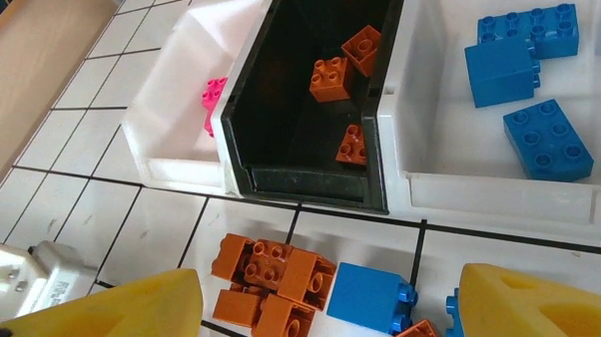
**Question:** If the photo is rotated 90 degrees clockwise, which ends up farther left: the blue lego at (551, 151) or the blue brick at (551, 28)?
**Answer:** the blue lego

**Question:** If objects in the photo were listed from top to bottom, which of the blue brick at (551, 28) or the blue lego at (551, 151) would come earlier?
**Answer:** the blue brick

**Question:** Suppose the planner mirrors the frame horizontally. Which side, left or right, holds the blue lego at (551, 151)?
**Answer:** left

